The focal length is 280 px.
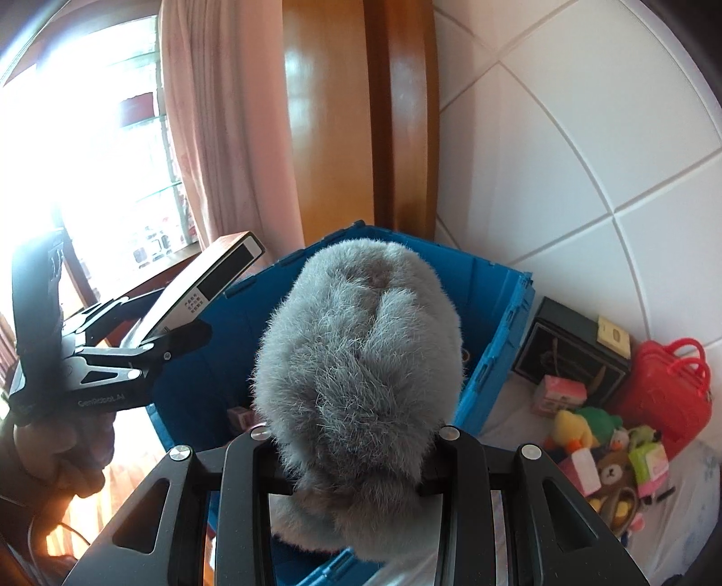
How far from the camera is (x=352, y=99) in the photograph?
0.517m

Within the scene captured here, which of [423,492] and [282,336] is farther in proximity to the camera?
[282,336]

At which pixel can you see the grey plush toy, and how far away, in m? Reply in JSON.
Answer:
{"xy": [357, 374], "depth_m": 0.078}

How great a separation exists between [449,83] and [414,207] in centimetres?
34.4

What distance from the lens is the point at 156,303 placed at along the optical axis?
0.184 m

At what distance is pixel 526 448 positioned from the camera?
0.065m

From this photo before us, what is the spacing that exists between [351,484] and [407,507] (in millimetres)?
18

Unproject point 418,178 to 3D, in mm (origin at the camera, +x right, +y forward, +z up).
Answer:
(147, 581, 299)

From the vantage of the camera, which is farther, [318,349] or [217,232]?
[217,232]

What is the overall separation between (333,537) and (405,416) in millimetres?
49

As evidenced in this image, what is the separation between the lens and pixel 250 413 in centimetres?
44.3

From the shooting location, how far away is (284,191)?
1194 mm

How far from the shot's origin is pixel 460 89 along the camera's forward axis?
47.1 cm

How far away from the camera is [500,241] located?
0.622 metres

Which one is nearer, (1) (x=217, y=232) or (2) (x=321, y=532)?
(2) (x=321, y=532)

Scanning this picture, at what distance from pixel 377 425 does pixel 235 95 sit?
1.583 metres

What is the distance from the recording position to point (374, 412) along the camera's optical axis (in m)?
0.074

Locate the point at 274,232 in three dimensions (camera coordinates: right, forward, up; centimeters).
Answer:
(-43.7, 143.1, 41.1)
